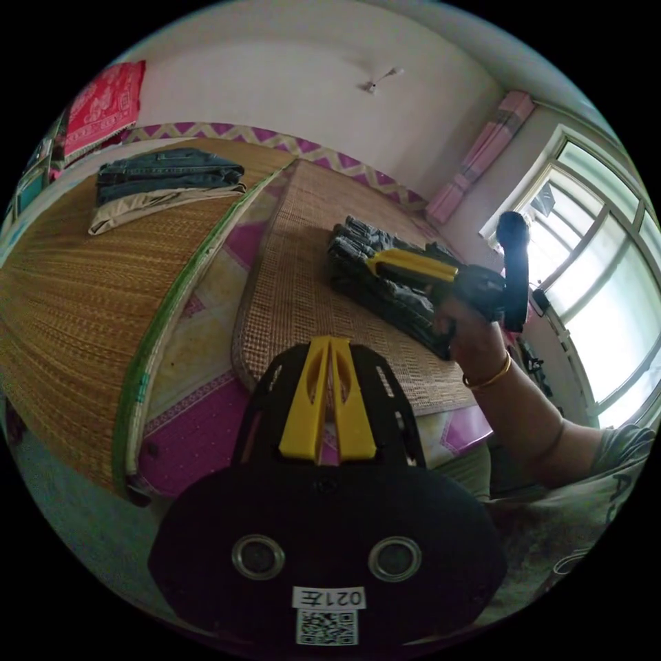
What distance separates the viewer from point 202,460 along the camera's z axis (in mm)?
145

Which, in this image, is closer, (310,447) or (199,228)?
(310,447)

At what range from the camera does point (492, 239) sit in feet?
4.285

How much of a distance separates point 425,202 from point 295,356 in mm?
2594

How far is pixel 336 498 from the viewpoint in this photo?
4.3 cm

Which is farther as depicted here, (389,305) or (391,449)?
(389,305)

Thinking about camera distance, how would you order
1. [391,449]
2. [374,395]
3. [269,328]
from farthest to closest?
1. [269,328]
2. [374,395]
3. [391,449]

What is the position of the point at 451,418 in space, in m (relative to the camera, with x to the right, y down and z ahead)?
(0.229, 0.161, 0.323)

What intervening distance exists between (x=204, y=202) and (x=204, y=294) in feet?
0.999

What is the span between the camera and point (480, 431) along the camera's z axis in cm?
34.7

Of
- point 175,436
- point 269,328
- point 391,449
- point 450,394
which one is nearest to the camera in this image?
point 391,449

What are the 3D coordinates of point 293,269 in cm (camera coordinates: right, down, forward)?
(-7.5, -12.2, 34.6)

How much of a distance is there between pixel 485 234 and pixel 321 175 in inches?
60.14

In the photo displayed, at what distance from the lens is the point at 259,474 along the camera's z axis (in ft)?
0.157

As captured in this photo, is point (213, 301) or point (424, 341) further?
point (424, 341)

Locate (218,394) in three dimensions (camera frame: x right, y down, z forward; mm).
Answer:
(-129, 66, 191)

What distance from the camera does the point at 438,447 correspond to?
276 mm

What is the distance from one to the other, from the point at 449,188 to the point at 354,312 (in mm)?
2157

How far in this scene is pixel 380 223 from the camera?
84.1 cm

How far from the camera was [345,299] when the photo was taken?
360 millimetres

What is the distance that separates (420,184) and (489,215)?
0.861 metres

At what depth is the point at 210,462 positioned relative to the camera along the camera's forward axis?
148 millimetres

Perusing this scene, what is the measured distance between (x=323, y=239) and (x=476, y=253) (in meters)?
1.722
